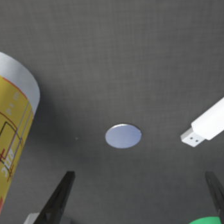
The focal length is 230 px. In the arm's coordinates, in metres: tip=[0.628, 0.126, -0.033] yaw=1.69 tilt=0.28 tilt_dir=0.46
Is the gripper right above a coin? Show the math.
Coin: at (123, 135)
Where the gripper would land: (135, 139)
Error right in the picture ≈ -0.008 m
Error up in the picture ≈ 0.006 m
Picture right, in the arm's axes = (cos(yaw), sin(yaw)) = (cos(1.69), sin(1.69)) = (-0.119, 0.993)
Picture up, in the arm's axes = (-sin(yaw), cos(yaw)) = (-0.993, -0.119)
Move = error right × picture right + error up × picture up = -0.008 × (-0.119, 0.993) + 0.006 × (-0.993, -0.119) = (-0.005, -0.009) m
Target = tip + move = (0.628, 0.126) + (-0.005, -0.009) = (0.623, 0.117) m
Length of the move = √((-0.005)² + (-0.009)²) = 0.010 m
Lined up (within 0.02 m)? 0.010 < 0.02, so yes
